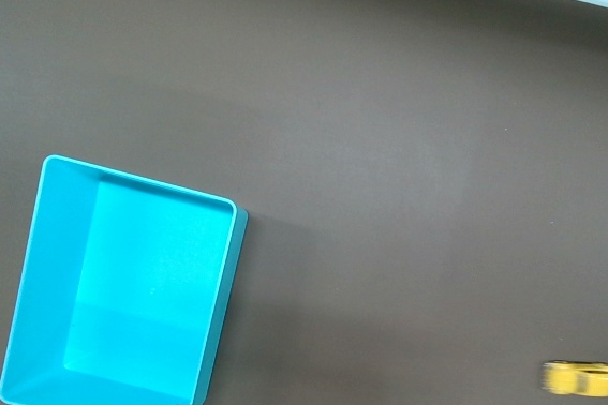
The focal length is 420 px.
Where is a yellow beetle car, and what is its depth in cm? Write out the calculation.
Position in the image: (584, 378)
Opposite edges: (583, 396), (585, 362)
Size in pixels = √((585 - 583)² + (396 - 362)²) = 34 px
True size ≈ 5.3 cm
Depth = focal length · true size / size in pixels = 420 · 5.3 / 34 = 65.5 cm
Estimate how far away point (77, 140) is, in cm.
58.2
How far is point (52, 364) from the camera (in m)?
0.595
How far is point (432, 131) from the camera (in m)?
0.576
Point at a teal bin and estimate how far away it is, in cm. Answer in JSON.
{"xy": [132, 255], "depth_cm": 59.9}
